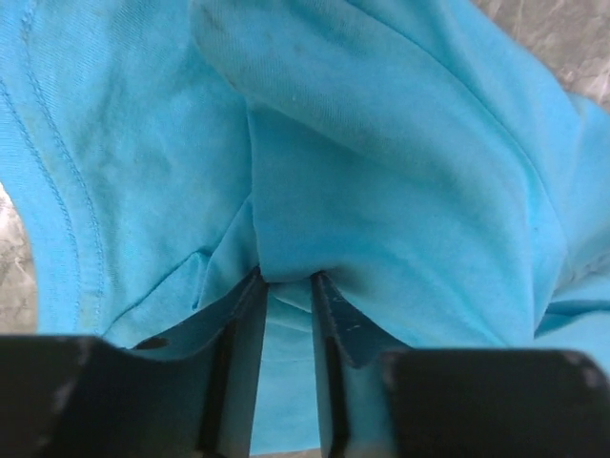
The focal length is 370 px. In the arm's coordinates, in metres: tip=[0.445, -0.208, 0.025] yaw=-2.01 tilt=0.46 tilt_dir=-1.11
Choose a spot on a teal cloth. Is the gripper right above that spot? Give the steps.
Teal cloth: at (379, 143)
Where the gripper would land: (288, 275)
Error right in the picture ≈ 0.030 m
Error up in the picture ≈ 0.053 m
Picture right, in the arm's axes = (cos(yaw), sin(yaw)) = (cos(-2.01), sin(-2.01)) = (-0.425, -0.905)
Picture up, in the arm's axes = (-sin(yaw), cos(yaw)) = (0.905, -0.425)
Move = error right × picture right + error up × picture up = 0.030 × (-0.425, -0.905) + 0.053 × (0.905, -0.425) = (0.035, -0.050) m
Goal = tip + move = (0.445, -0.208) + (0.035, -0.050) = (0.480, -0.258) m
Distance to move = √(0.035² + (-0.050)²) = 0.061 m
Lined up (within 0.02 m)? 0.061 ≥ 0.02, so no
